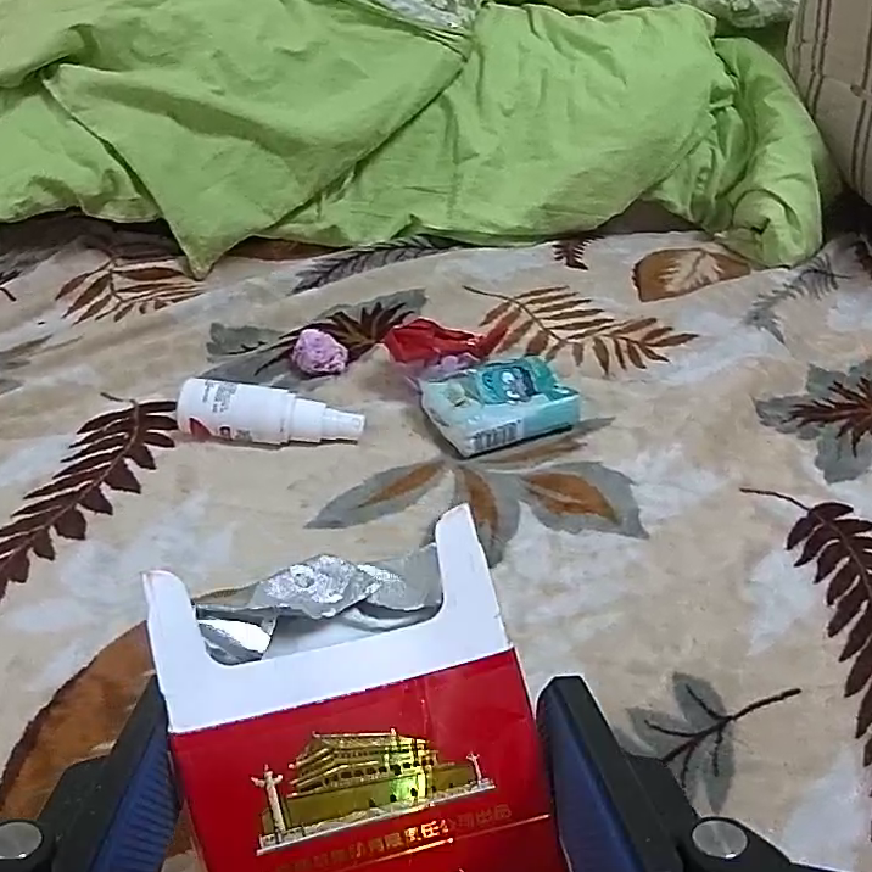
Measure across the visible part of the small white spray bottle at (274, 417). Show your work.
Actual size ≈ 10.1 cm
Edge pixels: (176, 403), (363, 431)
Size in pixels = sqrt((363 - 176)^2 + (431 - 403)^2) = 189 px
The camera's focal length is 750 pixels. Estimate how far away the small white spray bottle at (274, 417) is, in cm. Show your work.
Distance from the camera = focal length * actual size / size in pixels = 750 * 10.1 / 189 = 40.1 cm
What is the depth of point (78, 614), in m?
0.294
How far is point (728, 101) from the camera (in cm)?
68.7
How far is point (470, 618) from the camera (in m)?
0.114
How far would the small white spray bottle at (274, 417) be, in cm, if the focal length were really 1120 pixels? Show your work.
Distance from the camera = focal length * actual size / size in pixels = 1120 * 10.1 / 189 = 59.9 cm
